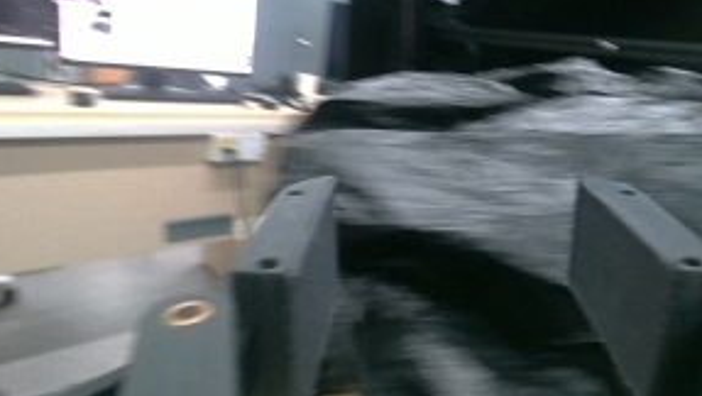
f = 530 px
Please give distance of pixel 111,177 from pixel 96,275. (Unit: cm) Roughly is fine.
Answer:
78
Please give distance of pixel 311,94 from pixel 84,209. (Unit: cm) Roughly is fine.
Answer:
102
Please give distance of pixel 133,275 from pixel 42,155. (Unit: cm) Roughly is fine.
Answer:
88
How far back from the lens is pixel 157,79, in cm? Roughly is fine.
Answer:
189
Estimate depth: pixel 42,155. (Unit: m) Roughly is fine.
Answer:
1.38
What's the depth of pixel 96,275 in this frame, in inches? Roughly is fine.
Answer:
83
